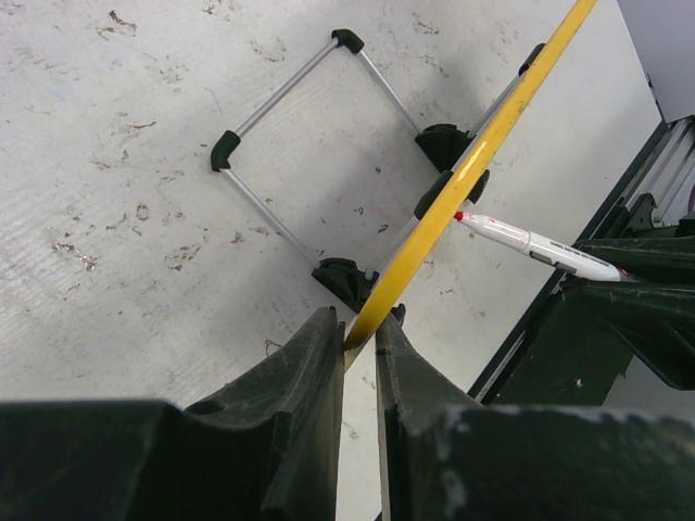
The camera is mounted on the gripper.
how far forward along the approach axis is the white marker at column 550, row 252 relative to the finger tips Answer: About 0.042m.
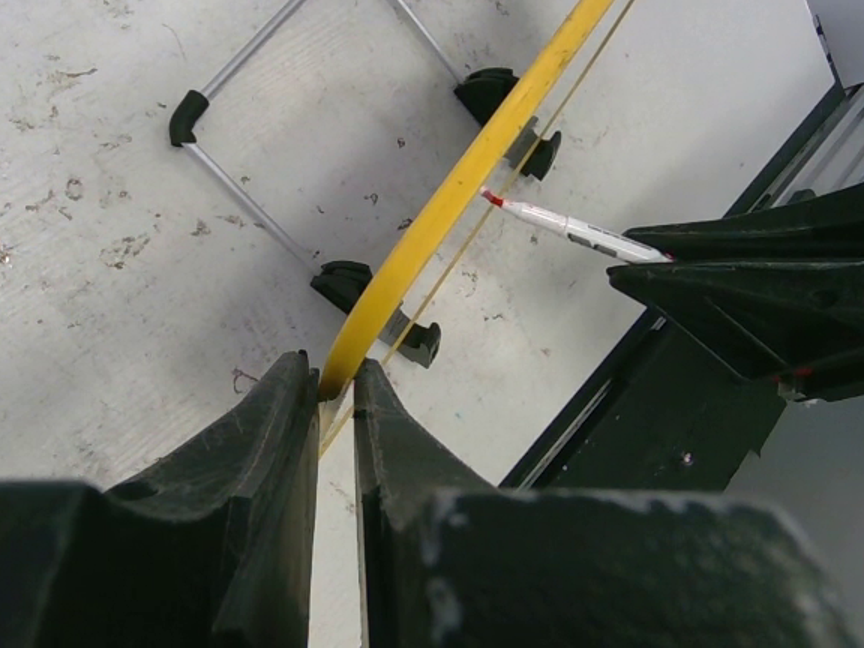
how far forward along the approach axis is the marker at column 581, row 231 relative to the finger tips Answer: About 0.125m.
